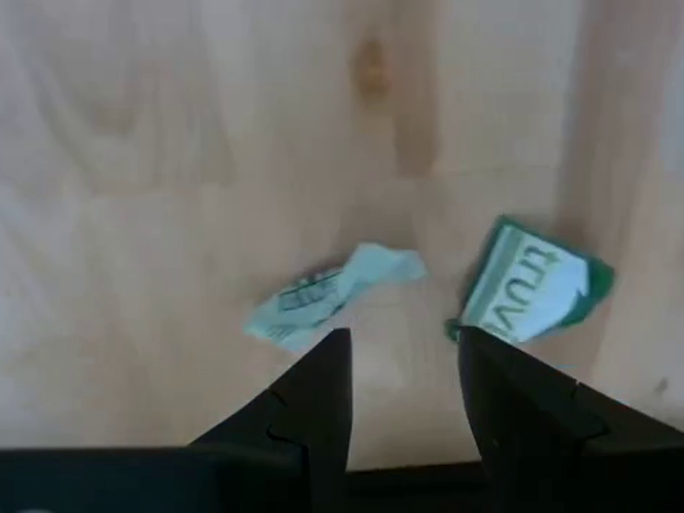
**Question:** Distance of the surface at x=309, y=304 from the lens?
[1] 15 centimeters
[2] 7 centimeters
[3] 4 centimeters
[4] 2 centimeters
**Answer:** 1

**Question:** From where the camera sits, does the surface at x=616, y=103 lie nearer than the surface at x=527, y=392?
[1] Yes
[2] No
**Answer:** 2

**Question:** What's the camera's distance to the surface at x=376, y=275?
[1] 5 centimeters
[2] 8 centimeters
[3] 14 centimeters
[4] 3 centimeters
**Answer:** 3

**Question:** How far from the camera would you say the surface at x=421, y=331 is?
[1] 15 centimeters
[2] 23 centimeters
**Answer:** 1

